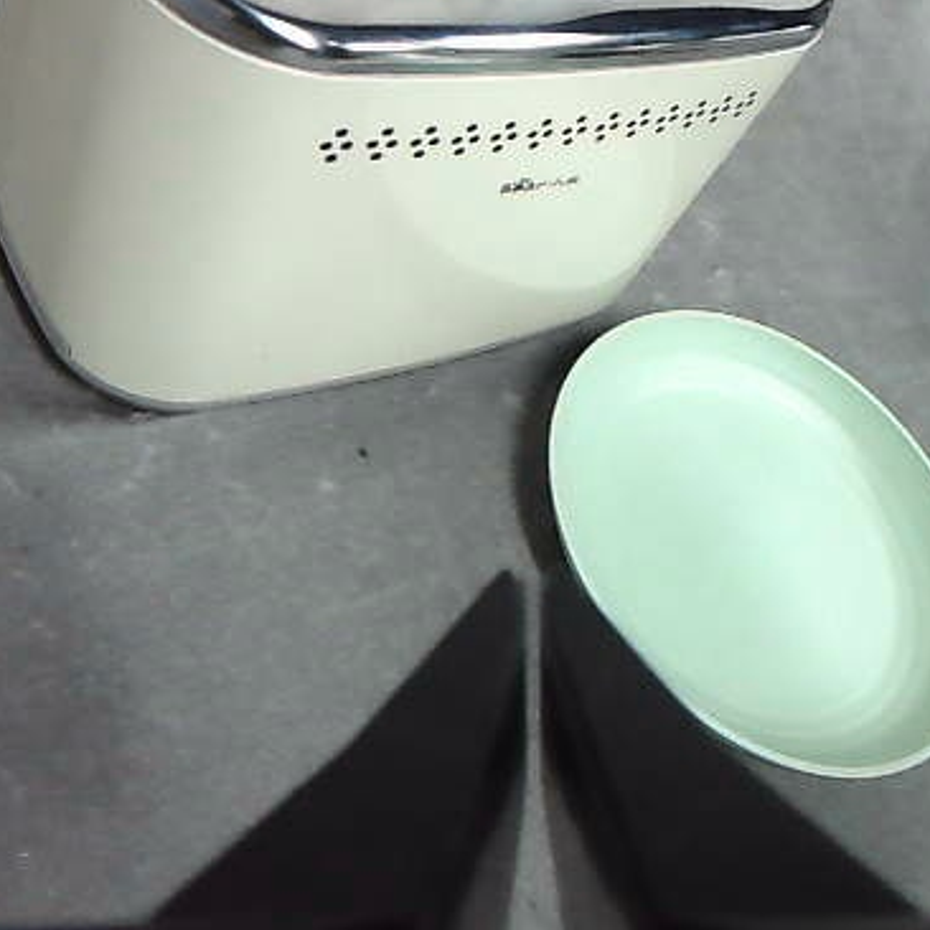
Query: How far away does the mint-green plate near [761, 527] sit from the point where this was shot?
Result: 0.487 meters
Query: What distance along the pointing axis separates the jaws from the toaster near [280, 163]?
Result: 0.190 meters
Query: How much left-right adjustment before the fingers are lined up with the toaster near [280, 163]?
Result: 0.067 meters left
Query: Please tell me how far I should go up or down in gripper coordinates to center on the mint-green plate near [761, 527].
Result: 0.180 meters down
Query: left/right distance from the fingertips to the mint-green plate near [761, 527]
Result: 0.094 meters right
